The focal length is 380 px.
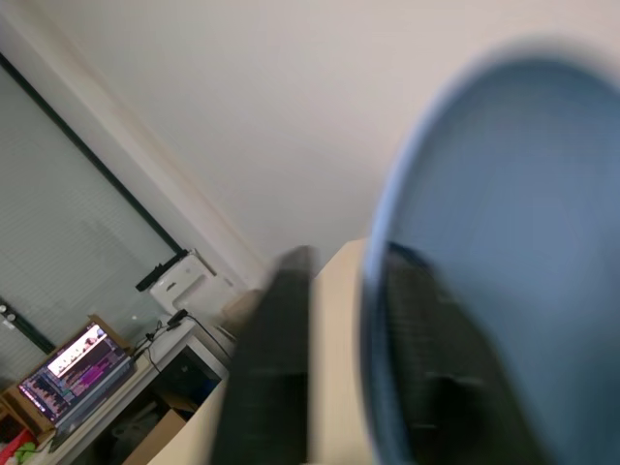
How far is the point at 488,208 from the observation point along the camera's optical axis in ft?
0.404

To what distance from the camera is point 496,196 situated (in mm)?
125

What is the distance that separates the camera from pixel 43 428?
1257 millimetres

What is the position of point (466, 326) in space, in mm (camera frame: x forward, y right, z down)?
(69, 29, 17)

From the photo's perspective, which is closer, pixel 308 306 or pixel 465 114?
pixel 308 306

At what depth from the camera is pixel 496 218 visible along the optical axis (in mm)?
125

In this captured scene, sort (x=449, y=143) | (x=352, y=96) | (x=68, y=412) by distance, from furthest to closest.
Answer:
1. (x=68, y=412)
2. (x=352, y=96)
3. (x=449, y=143)

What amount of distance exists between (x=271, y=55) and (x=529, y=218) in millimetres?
816

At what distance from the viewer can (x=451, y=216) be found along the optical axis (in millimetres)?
115

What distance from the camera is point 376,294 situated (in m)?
0.078

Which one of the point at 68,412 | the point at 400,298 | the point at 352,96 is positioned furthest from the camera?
the point at 68,412

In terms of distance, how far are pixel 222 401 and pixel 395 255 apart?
45 mm

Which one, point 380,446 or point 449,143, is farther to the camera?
point 449,143

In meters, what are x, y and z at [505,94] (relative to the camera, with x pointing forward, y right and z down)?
(0.124, 0.065, -0.045)

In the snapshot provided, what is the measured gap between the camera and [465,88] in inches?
4.48

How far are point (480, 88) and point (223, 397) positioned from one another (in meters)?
0.112

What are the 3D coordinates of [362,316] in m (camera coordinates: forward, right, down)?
(0.085, 0.013, 0.019)

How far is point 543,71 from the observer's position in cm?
13.1

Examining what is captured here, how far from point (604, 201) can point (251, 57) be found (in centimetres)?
85.1

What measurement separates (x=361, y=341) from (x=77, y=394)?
1564 mm

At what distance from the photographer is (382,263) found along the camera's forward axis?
82 mm

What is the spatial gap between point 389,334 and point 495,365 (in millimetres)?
18

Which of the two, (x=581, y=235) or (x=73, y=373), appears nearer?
(x=581, y=235)
